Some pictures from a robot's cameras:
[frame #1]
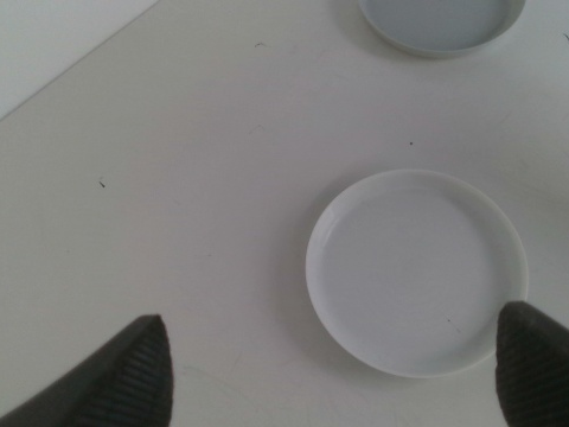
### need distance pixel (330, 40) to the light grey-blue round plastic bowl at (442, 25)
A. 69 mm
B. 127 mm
B. 127 mm

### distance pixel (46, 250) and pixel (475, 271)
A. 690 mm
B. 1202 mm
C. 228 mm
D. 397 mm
D. 397 mm

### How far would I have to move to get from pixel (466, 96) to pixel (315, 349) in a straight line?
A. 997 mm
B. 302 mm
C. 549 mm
B. 302 mm

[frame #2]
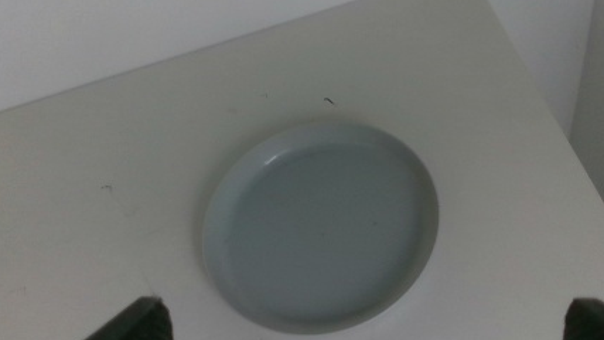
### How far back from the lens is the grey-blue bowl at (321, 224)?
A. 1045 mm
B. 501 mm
B. 501 mm

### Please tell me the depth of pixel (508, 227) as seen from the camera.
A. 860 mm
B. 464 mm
B. 464 mm

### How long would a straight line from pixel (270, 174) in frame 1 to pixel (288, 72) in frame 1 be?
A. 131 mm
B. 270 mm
A. 131 mm

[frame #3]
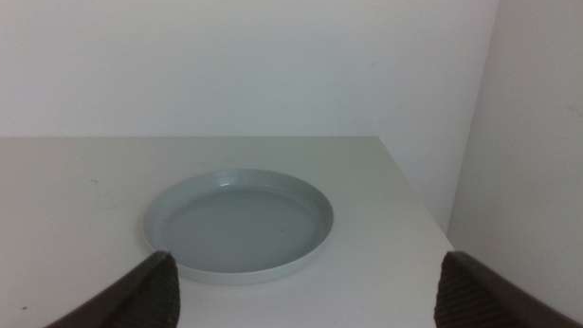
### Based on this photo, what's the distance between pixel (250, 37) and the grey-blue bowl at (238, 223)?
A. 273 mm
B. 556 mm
A. 273 mm

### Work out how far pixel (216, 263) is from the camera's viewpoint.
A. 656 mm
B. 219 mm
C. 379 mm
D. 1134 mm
C. 379 mm

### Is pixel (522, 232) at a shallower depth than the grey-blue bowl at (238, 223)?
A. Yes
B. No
B. No

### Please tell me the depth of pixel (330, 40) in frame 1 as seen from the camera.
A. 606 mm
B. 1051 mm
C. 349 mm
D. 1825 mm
A. 606 mm

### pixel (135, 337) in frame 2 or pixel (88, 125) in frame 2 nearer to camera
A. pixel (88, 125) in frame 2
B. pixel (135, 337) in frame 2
B. pixel (135, 337) in frame 2

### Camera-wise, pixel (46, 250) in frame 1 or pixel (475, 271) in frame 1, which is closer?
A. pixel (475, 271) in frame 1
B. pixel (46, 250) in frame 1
A. pixel (475, 271) in frame 1

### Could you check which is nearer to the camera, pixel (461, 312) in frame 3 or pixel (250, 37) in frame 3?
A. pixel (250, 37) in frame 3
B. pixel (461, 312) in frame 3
B. pixel (461, 312) in frame 3

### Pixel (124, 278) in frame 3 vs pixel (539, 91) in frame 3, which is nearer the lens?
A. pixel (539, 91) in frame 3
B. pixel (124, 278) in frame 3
B. pixel (124, 278) in frame 3

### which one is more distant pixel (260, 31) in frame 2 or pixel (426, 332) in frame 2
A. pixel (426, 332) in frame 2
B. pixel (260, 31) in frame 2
B. pixel (260, 31) in frame 2

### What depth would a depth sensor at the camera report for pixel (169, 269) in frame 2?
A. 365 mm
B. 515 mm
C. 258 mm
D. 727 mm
B. 515 mm

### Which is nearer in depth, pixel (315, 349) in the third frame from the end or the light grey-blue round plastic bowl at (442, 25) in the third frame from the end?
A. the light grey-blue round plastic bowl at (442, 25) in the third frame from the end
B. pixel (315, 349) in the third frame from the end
B. pixel (315, 349) in the third frame from the end

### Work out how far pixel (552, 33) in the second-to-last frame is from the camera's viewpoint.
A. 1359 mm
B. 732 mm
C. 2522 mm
B. 732 mm

